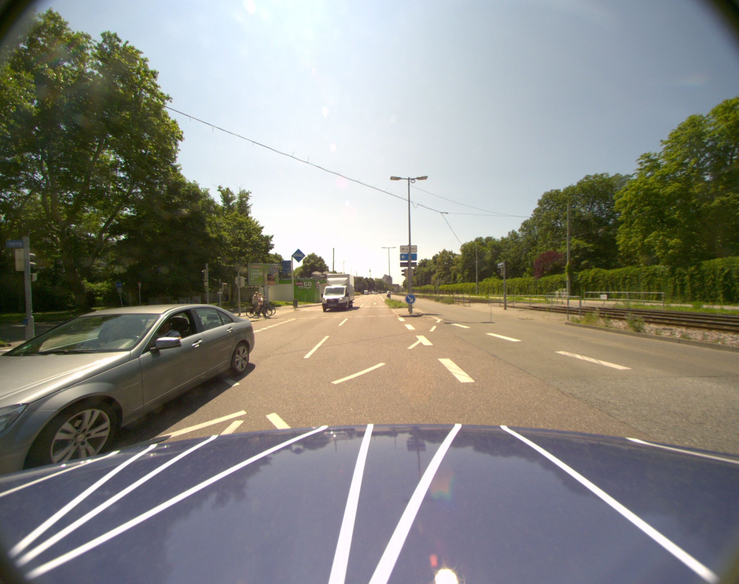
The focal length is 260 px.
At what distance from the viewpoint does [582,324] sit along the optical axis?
34.3 feet

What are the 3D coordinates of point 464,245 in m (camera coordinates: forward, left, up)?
(68.29, -24.66, 12.96)

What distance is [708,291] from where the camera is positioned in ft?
56.3

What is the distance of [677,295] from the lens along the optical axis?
1880cm

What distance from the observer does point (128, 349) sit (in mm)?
3902

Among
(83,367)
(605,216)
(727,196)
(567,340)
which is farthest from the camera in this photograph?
(605,216)

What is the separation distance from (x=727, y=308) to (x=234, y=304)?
1633 inches

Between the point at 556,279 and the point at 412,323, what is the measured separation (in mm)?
27219

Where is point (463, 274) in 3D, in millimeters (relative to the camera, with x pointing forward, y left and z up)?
(68119, -24250, 5378)

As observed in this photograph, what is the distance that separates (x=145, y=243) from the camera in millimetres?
25970

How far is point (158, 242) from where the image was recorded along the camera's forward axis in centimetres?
2513

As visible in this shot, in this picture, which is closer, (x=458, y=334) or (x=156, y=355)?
(x=156, y=355)

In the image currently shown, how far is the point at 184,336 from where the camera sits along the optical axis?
3920 millimetres

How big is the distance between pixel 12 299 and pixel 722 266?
213 ft

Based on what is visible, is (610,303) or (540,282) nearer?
(610,303)

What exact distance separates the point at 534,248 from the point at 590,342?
151 ft

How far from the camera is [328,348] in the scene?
770 centimetres

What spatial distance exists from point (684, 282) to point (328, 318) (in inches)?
987

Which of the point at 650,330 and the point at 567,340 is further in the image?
the point at 650,330

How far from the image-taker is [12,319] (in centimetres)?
2038

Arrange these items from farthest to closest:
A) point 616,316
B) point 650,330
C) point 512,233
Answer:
point 512,233, point 616,316, point 650,330

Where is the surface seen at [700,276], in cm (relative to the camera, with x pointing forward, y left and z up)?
(1751, -2224, 124)

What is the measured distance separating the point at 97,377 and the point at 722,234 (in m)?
32.3
